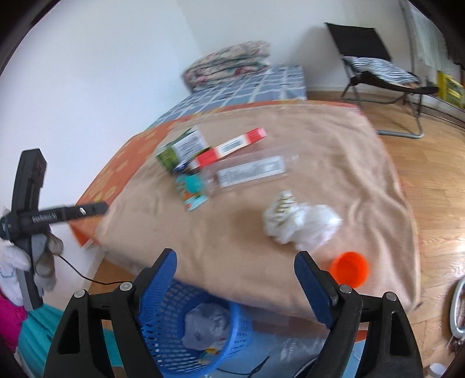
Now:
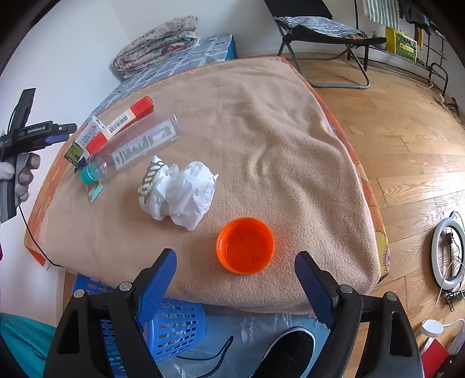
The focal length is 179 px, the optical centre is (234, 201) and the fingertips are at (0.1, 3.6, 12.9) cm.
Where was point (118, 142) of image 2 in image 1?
[228, 162]
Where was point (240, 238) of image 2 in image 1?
[342, 265]
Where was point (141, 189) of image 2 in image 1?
[274, 216]
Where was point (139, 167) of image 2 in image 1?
[252, 192]
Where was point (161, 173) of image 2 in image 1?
[295, 207]
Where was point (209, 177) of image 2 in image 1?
[338, 220]
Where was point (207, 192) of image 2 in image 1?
[333, 230]
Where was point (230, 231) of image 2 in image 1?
[340, 259]
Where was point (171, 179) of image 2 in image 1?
[308, 215]
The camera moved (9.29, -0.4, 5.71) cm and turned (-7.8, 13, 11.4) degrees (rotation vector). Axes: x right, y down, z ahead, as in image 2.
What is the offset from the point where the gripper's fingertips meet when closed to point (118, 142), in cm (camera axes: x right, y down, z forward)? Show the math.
In image 1: (228, 162)
Lens distortion: too large to triangulate
Depth ~ 23.6 cm
Right of the camera ~ -19.1 cm
Down from the camera ~ -9.8 cm
From the fingertips = (right, down, depth) - fingertips = (-19.1, -9.8, 23.6) - (0.1, 3.6, 12.9) = (-19.2, -13.4, 10.7) cm
Would closing now pinch that exact spot? no
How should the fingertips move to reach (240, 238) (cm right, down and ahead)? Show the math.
In image 1: (342, 265)
Lens distortion: too large to triangulate
Depth ~ 14.8 cm
Right of the camera = (x - centre x) * depth / focal length = (240 - 234) * 14.8 / 179 = 0.5 cm
Down from the camera = (y - centre y) * depth / focal length = (238 - 201) * 14.8 / 179 = 3.1 cm
From the fingertips = (right, down, depth) - fingertips = (0.5, 3.1, 14.8) - (0.1, 3.6, 12.9) = (0.4, -0.5, 1.9) cm
Would closing now pinch that exact spot? no
